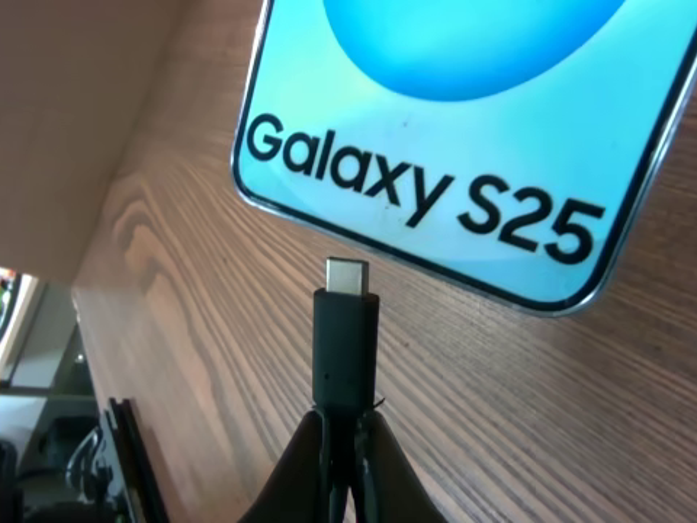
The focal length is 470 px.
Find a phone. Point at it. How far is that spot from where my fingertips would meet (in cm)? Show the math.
Where the fingertips would meet: pixel (344, 433), depth ≈ 9.5 cm
Phone: pixel (455, 130), depth ≈ 7.3 cm
Ahead = object depth - fingertip depth = 7.3 - 9.5 = -2.2 cm
Right of the fingertips ≈ 1.7 cm
Down from the fingertips ≈ -5.5 cm
Total distance = sqrt(ahead^2 + right^2 + down^2) = sqrt((-2.2)^2 + 1.7^2 + (-5.5)^2) = 6.2 cm
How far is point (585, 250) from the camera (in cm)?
6.5
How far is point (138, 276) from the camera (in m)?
0.54
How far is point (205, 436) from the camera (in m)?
0.34
